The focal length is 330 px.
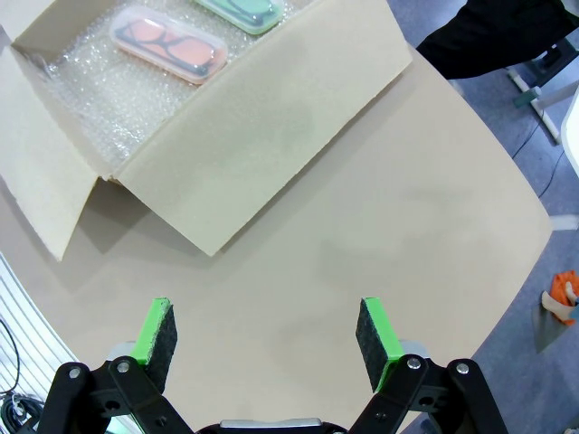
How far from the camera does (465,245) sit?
0.377m

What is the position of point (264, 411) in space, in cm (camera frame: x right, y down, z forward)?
(-3.0, 22.5, 34.6)

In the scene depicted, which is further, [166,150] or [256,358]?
[256,358]

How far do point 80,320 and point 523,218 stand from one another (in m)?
0.610

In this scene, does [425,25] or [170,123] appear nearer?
[170,123]

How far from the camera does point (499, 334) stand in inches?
50.33

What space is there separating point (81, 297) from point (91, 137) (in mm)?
188

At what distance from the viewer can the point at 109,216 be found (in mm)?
341

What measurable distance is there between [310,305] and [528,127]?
173.2 centimetres

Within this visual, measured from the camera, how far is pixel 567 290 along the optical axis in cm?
127.2

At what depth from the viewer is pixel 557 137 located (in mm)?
1358

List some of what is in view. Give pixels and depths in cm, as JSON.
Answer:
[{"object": "mint-green case", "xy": [240, 14], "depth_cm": 33.2}, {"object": "pinkish-red case", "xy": [168, 44], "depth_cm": 34.8}]

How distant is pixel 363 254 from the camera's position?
0.364 meters

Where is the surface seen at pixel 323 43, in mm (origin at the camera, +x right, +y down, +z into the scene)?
(33, -177, 289)

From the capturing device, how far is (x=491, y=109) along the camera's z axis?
135.4 centimetres

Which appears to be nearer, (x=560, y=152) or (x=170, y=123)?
(x=170, y=123)

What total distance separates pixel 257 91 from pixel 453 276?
31.4 centimetres

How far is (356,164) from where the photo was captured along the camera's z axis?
0.368m
